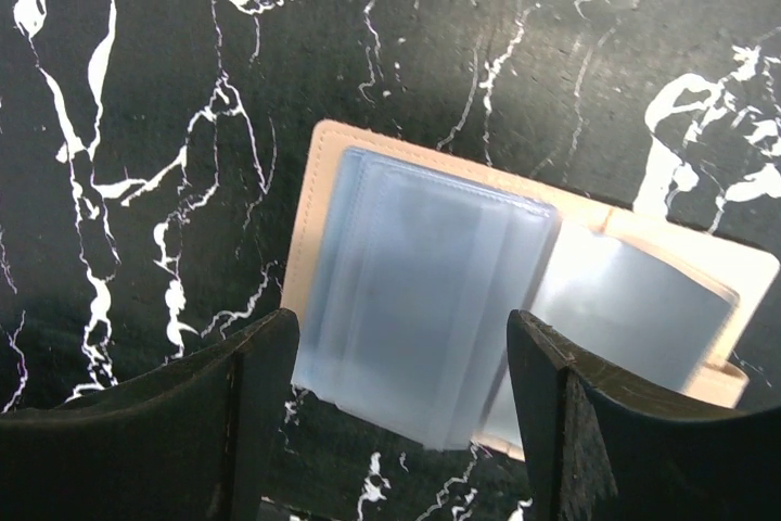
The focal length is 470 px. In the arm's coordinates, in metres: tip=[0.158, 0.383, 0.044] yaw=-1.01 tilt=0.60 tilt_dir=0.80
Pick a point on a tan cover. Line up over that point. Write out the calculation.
Tan cover: at (734, 268)
Going straight down, the gripper lands at: (411, 295)
Offset right in the image ≈ 0.109 m
Offset up in the image ≈ 0.014 m
Image right, in the arm's axes = (cos(yaw), sin(yaw)) = (cos(-1.01), sin(-1.01)) = (0.532, -0.847)
Image up, in the arm's axes = (-sin(yaw), cos(yaw)) = (0.847, 0.532)
Move = offset right · image right + offset up · image up = 0.109 · (0.532, -0.847) + 0.014 · (0.847, 0.532) = (0.070, -0.085) m
Goal = tip + move = (0.158, 0.383) + (0.070, -0.085) = (0.228, 0.298) m
Length of the move = √(0.070² + (-0.085)²) = 0.110 m
Already lined up (within 0.02 m)? 0.110 ≥ 0.02, so no
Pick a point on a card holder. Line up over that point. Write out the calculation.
Card holder: at (437, 241)
Going straight down, the gripper lands at: (411, 295)
Offset right in the image ≈ 0.009 m
Offset up in the image ≈ 0.020 m
Image right, in the arm's axes = (cos(yaw), sin(yaw)) = (cos(-1.01), sin(-1.01)) = (0.532, -0.847)
Image up, in the arm's axes = (-sin(yaw), cos(yaw)) = (0.847, 0.532)
Move = offset right · image right + offset up · image up = 0.009 · (0.532, -0.847) + 0.020 · (0.847, 0.532) = (0.022, 0.003) m
Goal = tip + move = (0.158, 0.383) + (0.022, 0.003) = (0.180, 0.386) m
Length of the move = √(0.022² + 0.003²) = 0.022 m
Already lined up (within 0.02 m)? 0.022 ≥ 0.02, so no
